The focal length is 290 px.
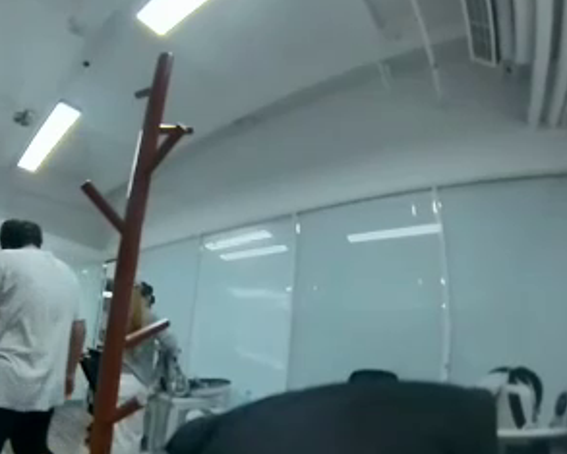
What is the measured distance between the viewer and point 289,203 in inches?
115.96

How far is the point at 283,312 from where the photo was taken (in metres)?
2.471

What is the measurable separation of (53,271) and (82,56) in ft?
7.155

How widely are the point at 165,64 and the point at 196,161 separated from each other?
340.8 cm

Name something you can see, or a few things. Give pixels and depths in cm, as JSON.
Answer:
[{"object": "rack", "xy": [130, 263], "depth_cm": 39.3}]

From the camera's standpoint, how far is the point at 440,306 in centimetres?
204.2

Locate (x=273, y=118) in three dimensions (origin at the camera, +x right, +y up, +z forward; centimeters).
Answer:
(-6.8, 122.3, 348.1)

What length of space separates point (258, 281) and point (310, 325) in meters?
0.660

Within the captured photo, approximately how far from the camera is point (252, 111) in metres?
3.105

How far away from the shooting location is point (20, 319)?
789 millimetres

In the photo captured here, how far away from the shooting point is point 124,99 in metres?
2.710

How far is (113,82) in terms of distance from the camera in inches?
97.74

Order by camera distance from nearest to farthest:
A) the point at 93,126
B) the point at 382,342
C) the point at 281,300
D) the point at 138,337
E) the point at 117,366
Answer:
the point at 117,366 < the point at 138,337 < the point at 382,342 < the point at 281,300 < the point at 93,126

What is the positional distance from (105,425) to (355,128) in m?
3.081

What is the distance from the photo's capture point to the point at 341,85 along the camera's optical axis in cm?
323.1

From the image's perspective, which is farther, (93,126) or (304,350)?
(93,126)

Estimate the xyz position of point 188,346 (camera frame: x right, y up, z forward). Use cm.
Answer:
(-92.6, -122.0, 272.2)

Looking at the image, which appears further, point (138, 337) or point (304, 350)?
point (304, 350)
